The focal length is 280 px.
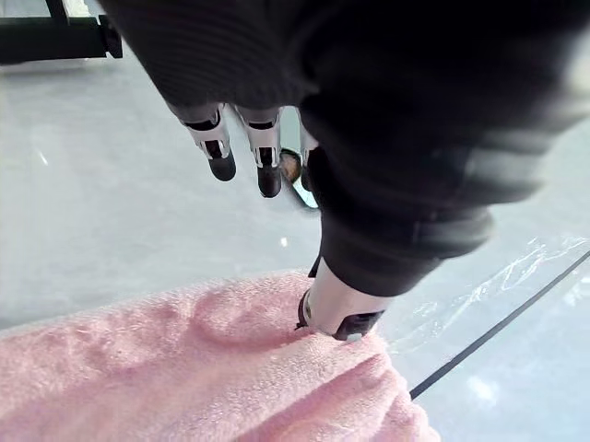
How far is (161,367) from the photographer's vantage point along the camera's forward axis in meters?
0.20

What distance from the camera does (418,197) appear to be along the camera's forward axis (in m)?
0.06

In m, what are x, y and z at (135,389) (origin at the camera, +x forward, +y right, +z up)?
(0.189, -0.113, -0.107)

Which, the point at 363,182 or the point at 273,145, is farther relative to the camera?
the point at 273,145

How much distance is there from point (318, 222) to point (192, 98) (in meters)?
0.26

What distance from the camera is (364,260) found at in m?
0.08

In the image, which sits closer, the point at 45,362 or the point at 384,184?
the point at 384,184

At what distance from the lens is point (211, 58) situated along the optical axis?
0.07 m

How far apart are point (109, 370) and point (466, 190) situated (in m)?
0.24

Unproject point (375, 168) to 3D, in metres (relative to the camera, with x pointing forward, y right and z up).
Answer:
(0.062, 0.016, 0.014)

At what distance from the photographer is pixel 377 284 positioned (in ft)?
0.29

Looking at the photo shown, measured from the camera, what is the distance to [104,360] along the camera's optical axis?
7.60 inches

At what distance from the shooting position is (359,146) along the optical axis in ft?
0.20

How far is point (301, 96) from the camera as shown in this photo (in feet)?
0.23

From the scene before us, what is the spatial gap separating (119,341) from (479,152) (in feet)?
0.79

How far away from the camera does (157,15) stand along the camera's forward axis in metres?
0.06

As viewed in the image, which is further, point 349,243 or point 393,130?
point 349,243

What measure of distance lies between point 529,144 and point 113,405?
0.25m

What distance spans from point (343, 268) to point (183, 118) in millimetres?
84

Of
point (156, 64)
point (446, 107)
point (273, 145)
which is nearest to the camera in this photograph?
point (446, 107)

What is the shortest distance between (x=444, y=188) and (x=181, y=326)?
0.695 feet

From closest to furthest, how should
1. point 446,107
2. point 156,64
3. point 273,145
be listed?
point 446,107 < point 156,64 < point 273,145

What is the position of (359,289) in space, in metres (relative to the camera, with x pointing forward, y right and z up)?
(0.093, 0.019, -0.020)
